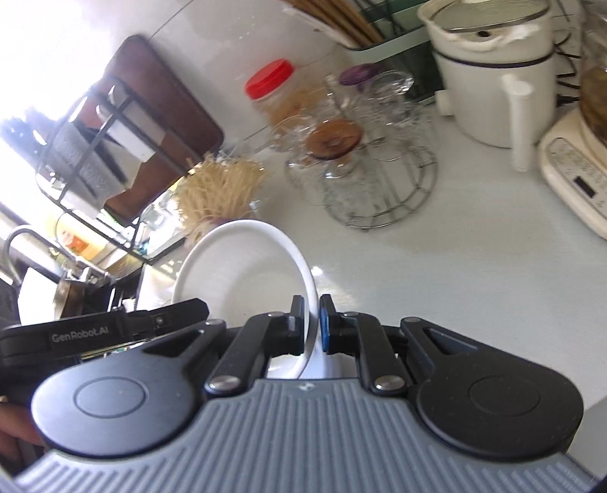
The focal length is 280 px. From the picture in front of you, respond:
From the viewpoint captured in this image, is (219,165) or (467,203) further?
(219,165)

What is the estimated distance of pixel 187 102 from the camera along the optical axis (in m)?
0.44

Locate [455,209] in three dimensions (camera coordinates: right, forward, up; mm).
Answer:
(178, 303, 29)

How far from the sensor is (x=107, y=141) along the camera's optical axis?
383 mm

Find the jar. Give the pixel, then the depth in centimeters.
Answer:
[277, 90], 40.7 centimeters

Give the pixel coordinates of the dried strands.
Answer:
[223,190]

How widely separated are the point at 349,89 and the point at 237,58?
25.2 centimetres

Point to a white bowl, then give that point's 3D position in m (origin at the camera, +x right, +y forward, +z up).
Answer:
(242, 269), at (-0.042, 0.178, -0.023)

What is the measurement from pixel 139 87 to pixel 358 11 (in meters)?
0.40

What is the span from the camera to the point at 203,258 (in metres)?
0.18

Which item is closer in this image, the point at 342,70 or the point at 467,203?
the point at 467,203

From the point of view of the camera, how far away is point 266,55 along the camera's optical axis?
1.422ft

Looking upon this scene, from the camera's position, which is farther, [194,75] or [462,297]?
[194,75]

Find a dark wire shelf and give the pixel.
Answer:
(95, 125)

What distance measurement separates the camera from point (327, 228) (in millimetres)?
392

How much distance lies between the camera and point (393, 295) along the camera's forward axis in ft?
0.96

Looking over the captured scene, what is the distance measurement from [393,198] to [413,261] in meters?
0.09

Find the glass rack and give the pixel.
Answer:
(364, 177)

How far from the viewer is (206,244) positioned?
0.17m

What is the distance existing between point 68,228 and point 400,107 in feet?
3.40

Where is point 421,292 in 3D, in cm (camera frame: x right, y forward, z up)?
(12.1, 27.8, -6.3)

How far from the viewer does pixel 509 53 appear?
18.2cm

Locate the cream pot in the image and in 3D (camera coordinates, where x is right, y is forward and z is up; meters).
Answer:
(494, 87), at (0.205, 0.227, 0.160)
